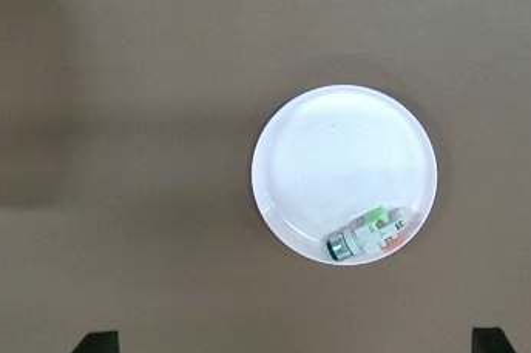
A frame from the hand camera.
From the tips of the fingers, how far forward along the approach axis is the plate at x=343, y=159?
About 44.5 cm
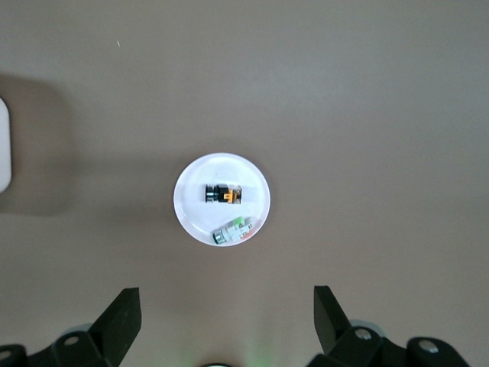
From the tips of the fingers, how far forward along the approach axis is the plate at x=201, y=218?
About 42.3 cm
